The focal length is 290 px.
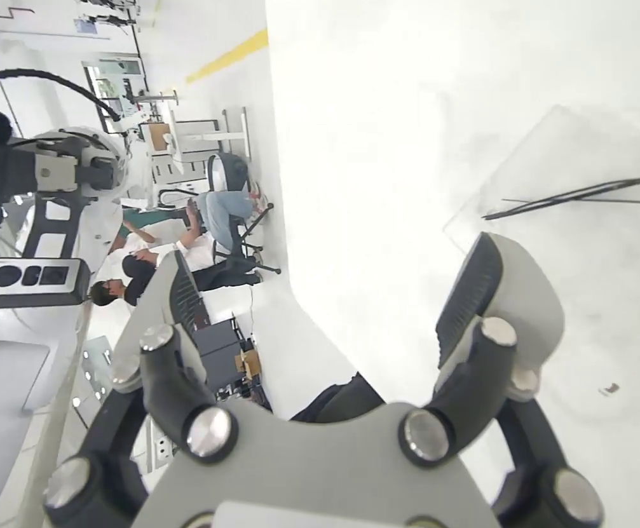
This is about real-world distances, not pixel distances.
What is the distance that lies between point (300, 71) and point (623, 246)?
1.222 ft

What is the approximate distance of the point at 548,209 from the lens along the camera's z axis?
0.545ft

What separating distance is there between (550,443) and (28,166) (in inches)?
10.55

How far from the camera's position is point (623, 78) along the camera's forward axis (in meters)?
0.124

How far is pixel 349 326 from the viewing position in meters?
0.416

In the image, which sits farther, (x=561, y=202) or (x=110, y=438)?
(x=561, y=202)

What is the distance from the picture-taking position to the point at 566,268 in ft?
0.551

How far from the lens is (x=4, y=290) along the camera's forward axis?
226 millimetres

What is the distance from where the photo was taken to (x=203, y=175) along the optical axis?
334.0 cm

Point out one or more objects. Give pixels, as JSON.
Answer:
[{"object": "clear sheet", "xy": [500, 171]}]

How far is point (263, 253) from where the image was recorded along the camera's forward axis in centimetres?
312.1

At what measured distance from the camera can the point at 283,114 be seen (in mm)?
424

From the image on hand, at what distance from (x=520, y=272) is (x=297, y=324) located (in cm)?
277.7

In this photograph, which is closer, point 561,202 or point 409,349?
point 561,202

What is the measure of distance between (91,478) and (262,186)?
2.768 metres

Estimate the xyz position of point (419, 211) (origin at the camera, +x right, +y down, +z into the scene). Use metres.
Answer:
(0.089, -0.048, 0.251)

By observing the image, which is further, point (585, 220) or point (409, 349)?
point (409, 349)

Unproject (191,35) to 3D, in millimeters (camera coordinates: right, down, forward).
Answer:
(-1646, -2936, 3304)
